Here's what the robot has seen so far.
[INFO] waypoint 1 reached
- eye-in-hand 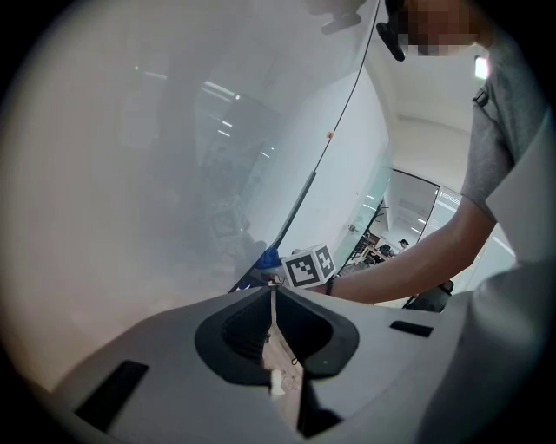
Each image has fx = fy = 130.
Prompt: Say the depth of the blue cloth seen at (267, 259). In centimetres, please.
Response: 32.8

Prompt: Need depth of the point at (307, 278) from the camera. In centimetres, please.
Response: 21.6

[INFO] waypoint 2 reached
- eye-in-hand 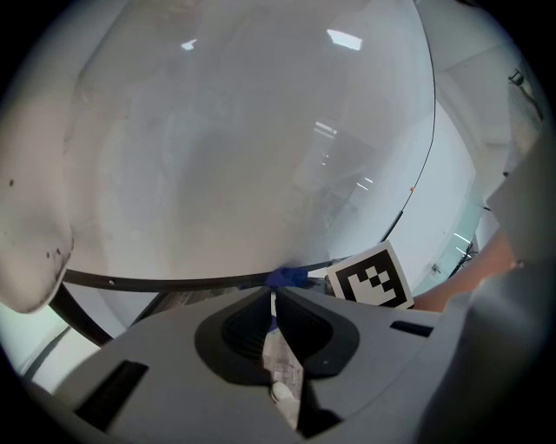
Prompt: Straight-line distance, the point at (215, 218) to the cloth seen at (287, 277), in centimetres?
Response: 12.9

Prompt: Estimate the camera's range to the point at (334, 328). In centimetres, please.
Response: 4.9

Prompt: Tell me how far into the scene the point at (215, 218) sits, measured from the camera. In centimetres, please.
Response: 10.1

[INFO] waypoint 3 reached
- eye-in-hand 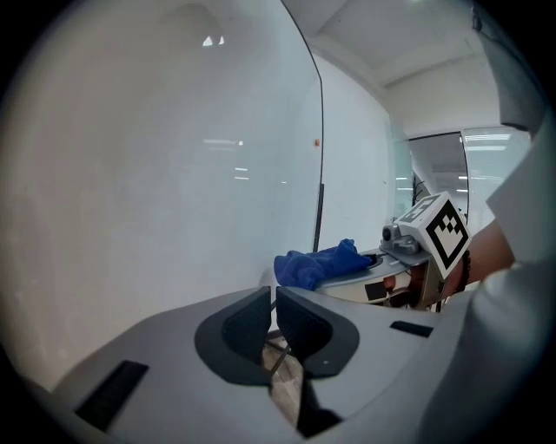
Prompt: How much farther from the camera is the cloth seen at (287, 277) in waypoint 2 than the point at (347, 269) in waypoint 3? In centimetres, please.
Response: 3.8

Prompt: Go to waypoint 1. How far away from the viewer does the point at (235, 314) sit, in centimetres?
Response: 6.3

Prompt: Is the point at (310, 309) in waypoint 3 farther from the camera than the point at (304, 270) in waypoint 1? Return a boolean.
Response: False

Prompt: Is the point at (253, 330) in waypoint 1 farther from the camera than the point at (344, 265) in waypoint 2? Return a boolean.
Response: False

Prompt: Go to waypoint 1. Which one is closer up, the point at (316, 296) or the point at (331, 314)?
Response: point at (331, 314)

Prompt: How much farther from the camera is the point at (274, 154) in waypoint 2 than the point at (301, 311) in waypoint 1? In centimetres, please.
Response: 2.9

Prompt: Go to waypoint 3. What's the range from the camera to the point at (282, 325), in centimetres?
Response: 8.9

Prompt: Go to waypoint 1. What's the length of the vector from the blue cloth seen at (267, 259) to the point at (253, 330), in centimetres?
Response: 25.4

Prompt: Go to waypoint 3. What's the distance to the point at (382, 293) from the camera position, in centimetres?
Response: 10.8

